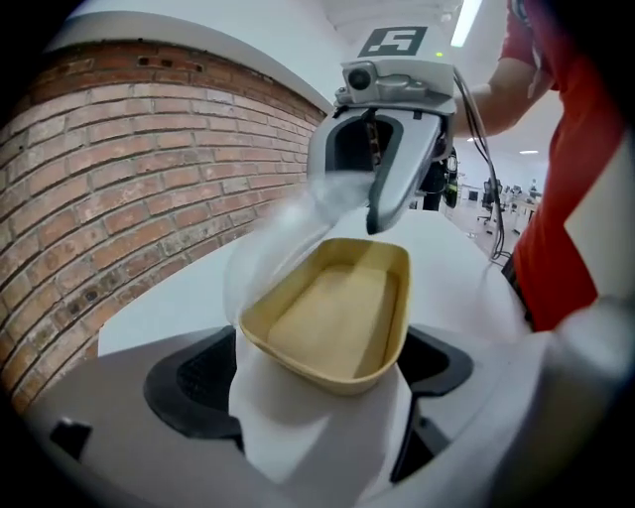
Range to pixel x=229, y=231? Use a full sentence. Measured from the camera, pixel x=229, y=231 is 49.7 centimeters away.
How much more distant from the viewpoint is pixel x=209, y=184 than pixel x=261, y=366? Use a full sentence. Behind pixel x=261, y=366, at a greater camera distance, sits pixel x=209, y=184, by 29.2 centimeters.
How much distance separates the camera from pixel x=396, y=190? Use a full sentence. Relative to the camera, pixel x=396, y=190 sits at a depth of 9.2 centimeters.
